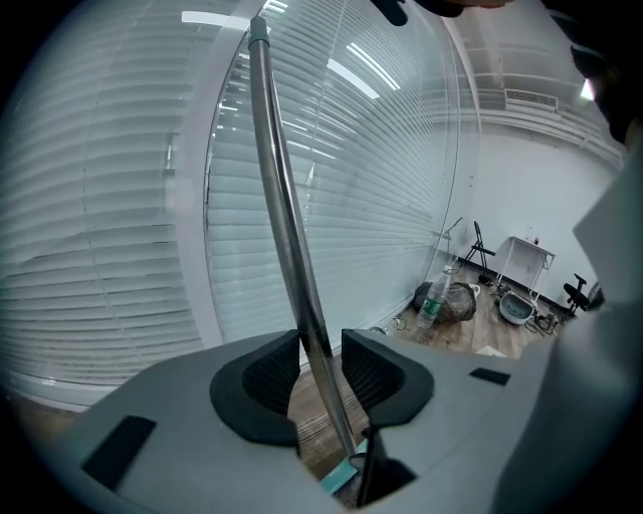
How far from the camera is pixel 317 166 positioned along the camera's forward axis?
0.825ft

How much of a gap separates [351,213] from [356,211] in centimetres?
1.6

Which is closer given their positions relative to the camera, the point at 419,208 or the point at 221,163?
the point at 221,163

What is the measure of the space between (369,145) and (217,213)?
0.35m

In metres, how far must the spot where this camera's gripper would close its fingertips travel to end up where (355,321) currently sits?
0.48

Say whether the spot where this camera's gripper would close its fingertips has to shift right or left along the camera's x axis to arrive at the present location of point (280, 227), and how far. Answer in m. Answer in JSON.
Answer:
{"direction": "left", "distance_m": 0.035}

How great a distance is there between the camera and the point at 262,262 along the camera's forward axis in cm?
26.0

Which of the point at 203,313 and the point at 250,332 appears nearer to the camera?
the point at 203,313

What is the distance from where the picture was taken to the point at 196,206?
145 millimetres

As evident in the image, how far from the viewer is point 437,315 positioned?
0.67 metres

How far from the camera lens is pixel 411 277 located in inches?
29.67

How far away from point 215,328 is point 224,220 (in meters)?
0.18

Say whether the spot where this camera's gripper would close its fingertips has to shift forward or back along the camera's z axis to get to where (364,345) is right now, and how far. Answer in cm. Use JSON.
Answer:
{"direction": "back", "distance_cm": 2.9}

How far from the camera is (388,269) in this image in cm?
55.0

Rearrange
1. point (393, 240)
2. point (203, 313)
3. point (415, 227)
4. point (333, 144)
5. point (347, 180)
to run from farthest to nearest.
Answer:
point (415, 227), point (393, 240), point (347, 180), point (333, 144), point (203, 313)

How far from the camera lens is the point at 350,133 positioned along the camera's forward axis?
265 mm

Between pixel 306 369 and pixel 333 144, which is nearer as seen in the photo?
pixel 333 144

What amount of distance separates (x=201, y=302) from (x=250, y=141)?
0.820 ft

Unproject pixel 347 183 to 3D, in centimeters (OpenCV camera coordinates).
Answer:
(5.2, -15.8, 30.4)

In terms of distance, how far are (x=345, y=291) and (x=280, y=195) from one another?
382 mm

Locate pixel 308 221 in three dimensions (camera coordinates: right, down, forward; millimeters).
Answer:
(-26, -68, 287)

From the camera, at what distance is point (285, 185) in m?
0.09

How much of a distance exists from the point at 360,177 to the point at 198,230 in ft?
1.07

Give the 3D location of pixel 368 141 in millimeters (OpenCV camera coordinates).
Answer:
(107, -273, 298)

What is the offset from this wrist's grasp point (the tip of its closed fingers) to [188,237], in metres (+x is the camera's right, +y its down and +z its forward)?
(-0.177, -0.078, 0.043)

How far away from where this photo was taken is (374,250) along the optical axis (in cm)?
45.1

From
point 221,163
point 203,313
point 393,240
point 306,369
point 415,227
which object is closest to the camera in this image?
point 221,163
